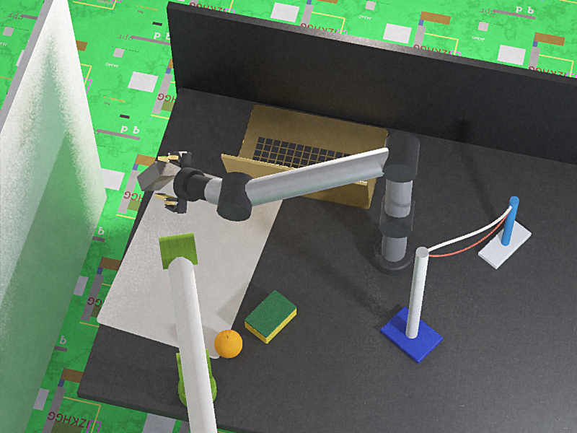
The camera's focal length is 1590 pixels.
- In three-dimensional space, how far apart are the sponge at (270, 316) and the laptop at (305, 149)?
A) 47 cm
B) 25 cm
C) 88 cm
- A) 47 cm
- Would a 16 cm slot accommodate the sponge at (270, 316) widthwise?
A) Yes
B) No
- A) Yes
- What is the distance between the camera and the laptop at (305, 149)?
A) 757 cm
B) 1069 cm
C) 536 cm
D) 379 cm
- D) 379 cm
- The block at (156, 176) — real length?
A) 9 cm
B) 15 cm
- A) 9 cm
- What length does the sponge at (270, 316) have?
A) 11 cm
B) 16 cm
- A) 11 cm
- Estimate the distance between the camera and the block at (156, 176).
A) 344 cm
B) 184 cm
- A) 344 cm
